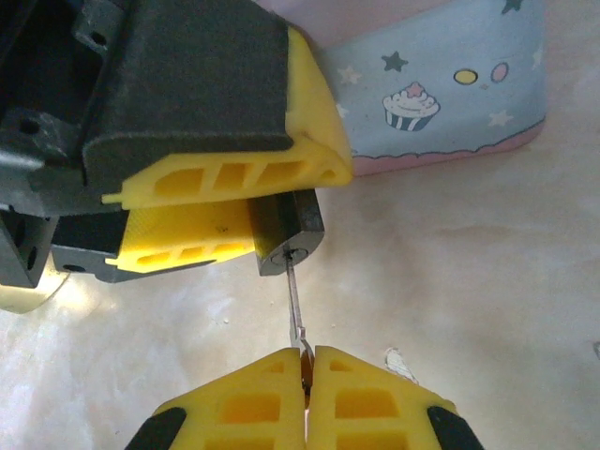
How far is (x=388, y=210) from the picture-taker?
0.446 feet

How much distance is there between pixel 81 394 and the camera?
178mm

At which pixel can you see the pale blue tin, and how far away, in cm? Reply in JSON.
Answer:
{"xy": [451, 83], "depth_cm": 10.3}

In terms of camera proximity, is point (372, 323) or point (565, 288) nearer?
point (565, 288)

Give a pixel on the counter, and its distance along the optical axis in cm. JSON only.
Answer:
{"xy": [451, 281], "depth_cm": 11.2}

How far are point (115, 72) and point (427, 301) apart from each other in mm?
100

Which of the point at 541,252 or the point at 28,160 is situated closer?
the point at 28,160

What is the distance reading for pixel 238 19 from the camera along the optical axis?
0.089 m

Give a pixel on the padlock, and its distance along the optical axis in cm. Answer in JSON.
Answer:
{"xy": [287, 233], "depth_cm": 9.8}

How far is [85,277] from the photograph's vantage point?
0.754 feet

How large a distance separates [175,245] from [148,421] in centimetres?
5.1

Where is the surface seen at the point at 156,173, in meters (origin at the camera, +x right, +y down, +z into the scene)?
(-0.027, -0.010, 0.069)

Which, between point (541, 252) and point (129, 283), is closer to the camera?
point (541, 252)

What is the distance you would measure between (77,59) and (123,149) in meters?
0.029

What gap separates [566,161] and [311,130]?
0.265ft

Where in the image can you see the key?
[294, 298]

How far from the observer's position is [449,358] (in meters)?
0.102

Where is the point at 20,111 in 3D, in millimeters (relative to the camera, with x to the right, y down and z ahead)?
(-49, -21, 64)

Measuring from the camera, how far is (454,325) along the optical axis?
105 mm

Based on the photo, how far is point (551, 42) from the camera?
13.3 centimetres

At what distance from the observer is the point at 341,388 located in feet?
0.233
